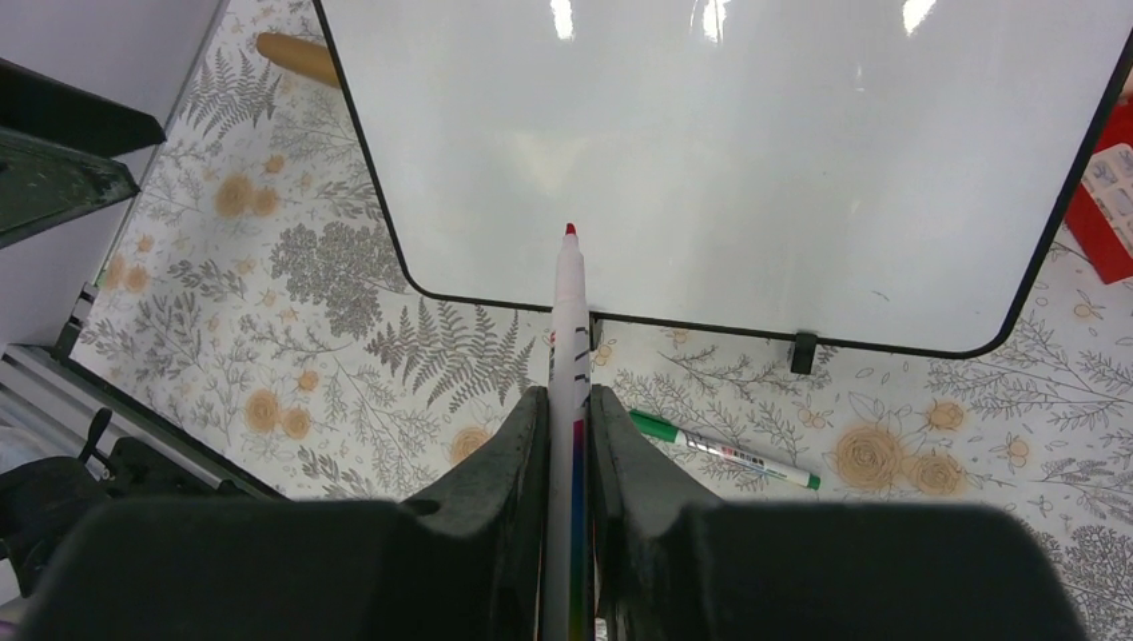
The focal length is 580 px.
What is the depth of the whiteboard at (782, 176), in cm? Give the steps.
Physical size ~ 40.6 cm
Edge pixels: (377, 176), (1066, 176)
Apparent size = 1066 - 377 = 689 px
Distance = focal length * physical size / apparent size = 580 * 40.6 / 689 = 34.2 cm
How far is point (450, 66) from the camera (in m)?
0.346
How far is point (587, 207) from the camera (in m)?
0.377
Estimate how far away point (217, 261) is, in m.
0.567
